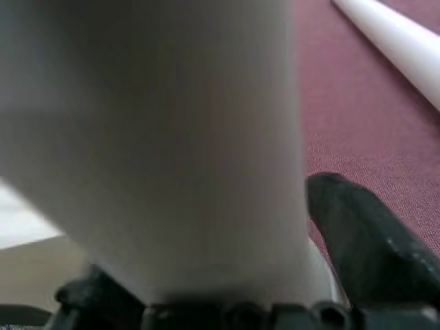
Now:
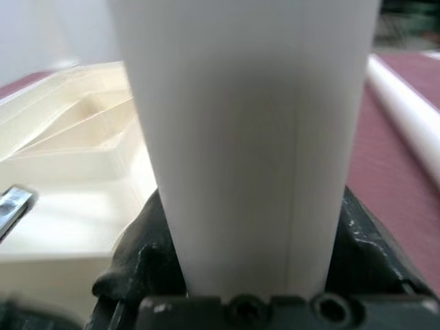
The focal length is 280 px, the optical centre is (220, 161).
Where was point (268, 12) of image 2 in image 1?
out of view
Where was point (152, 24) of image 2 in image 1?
out of view
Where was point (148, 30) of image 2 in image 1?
out of view
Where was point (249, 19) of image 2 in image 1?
out of view
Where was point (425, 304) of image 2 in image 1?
on the gripper
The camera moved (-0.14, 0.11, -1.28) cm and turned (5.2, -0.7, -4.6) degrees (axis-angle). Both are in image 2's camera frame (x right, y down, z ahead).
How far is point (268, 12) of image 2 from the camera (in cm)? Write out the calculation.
Match in image 1: out of view, so can't triangulate
Estimated depth ≈ 4.8 cm
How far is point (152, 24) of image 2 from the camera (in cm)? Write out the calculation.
Match in image 1: out of view, so can't triangulate
Estimated depth ≈ 5.2 cm
